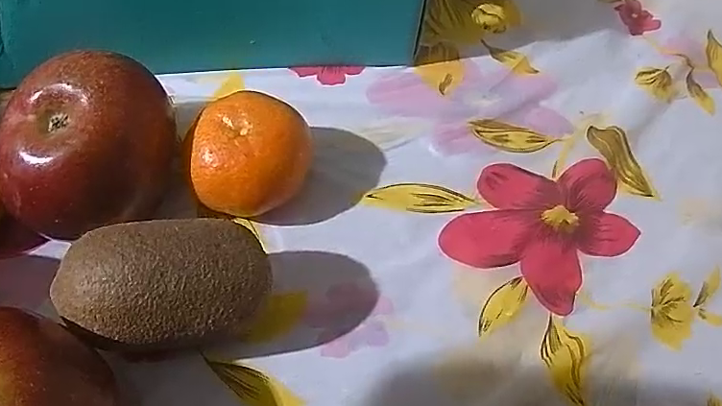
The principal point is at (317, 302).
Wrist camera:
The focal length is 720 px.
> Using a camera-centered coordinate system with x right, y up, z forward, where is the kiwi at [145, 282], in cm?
[-5.5, 0.3, 19.9]
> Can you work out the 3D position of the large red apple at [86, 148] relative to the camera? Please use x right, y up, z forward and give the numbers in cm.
[-8.1, 4.6, 21.9]
